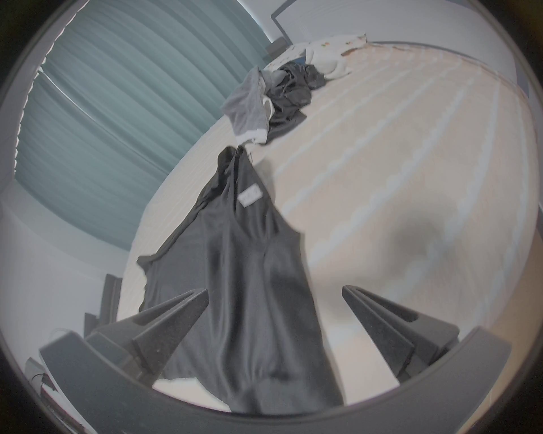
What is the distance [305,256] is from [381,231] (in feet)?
0.264

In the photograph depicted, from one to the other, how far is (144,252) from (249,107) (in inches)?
27.73

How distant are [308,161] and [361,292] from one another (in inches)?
7.53

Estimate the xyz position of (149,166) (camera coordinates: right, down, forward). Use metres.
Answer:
(-1.297, -0.545, 1.241)

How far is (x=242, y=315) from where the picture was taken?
0.503 feet

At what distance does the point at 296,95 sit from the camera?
300mm

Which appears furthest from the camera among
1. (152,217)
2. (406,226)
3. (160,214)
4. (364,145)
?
(152,217)

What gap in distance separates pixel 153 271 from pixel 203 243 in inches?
11.12

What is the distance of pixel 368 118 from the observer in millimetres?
186

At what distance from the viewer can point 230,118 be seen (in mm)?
362

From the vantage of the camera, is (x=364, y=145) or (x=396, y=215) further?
(x=364, y=145)

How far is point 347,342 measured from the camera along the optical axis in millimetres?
92

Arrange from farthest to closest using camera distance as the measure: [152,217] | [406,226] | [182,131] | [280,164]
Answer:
[182,131] → [152,217] → [280,164] → [406,226]

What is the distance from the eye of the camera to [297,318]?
119 millimetres

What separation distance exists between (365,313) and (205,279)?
8.82 inches

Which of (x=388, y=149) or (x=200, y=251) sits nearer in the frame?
(x=388, y=149)

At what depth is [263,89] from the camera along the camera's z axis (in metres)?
0.274

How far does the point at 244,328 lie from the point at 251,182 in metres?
0.191

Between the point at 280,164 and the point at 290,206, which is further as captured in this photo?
the point at 280,164

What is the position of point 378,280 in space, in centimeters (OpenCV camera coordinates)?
(9.2, 5.4, 10.2)

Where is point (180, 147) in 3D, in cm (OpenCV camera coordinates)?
(-93.2, -71.8, 127.2)

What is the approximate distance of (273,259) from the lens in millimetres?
168

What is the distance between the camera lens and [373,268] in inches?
4.30
